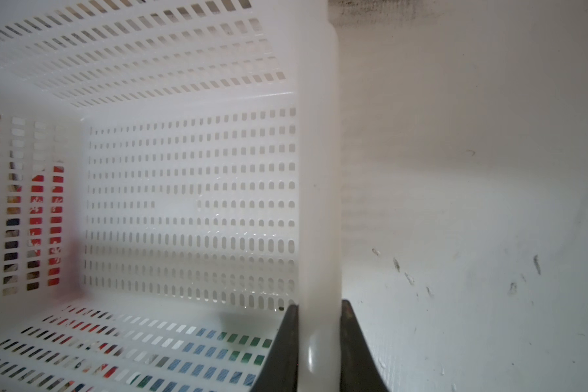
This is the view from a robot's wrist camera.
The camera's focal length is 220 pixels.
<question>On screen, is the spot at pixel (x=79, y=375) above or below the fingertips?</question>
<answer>below</answer>
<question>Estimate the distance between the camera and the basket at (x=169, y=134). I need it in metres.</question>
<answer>0.227</answer>
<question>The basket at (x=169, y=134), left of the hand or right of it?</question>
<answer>left</answer>
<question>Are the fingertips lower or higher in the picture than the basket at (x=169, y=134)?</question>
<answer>lower</answer>
